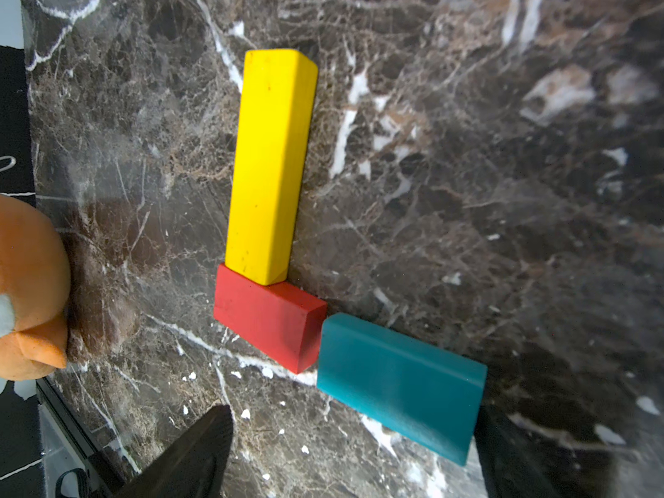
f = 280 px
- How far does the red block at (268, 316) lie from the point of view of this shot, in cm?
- It's about 12.9cm away.
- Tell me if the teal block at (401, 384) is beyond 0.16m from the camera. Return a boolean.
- false
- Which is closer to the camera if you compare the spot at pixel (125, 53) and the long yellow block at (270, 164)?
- The long yellow block at (270, 164) is the nearer one.
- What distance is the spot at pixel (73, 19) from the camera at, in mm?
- Around 250mm.
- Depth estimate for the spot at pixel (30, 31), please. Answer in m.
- The depth is 0.309m.
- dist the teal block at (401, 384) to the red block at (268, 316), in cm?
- Looks like 6.5cm.
